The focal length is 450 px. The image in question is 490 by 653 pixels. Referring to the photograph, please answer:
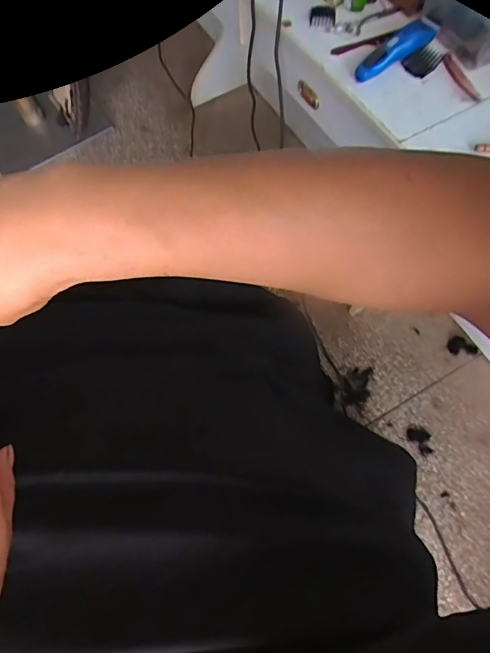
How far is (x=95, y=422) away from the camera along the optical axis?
1.972 ft

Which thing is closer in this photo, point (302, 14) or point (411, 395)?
point (302, 14)

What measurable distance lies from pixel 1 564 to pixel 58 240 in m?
0.184

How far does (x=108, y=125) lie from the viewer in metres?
1.714

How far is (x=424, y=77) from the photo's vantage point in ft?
2.544

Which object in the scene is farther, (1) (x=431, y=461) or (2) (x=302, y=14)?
(1) (x=431, y=461)

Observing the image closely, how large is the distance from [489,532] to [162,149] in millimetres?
1625

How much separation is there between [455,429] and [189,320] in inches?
38.47

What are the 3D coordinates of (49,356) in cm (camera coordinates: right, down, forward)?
(-25.8, 3.9, 59.4)

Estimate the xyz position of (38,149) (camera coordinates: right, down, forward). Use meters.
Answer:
(-0.794, -0.681, 1.729)

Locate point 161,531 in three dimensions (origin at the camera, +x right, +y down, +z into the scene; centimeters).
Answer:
(-8.0, 19.7, 43.3)

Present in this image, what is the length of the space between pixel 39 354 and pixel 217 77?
4.956 ft

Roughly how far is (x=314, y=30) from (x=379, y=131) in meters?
0.261

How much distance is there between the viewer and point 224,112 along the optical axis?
70.78 inches

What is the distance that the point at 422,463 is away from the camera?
124.0 centimetres

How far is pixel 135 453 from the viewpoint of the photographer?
1.970 ft

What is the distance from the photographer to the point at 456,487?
120.9cm

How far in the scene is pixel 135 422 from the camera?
23.65 inches

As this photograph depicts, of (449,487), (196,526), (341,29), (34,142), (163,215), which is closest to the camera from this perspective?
(163,215)

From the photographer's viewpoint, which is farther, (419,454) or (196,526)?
(419,454)

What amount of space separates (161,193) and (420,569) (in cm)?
59.5

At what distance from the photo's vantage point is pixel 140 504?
1.432 ft

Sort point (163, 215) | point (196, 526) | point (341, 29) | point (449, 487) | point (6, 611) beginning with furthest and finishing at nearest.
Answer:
point (449, 487) > point (341, 29) > point (196, 526) > point (6, 611) > point (163, 215)
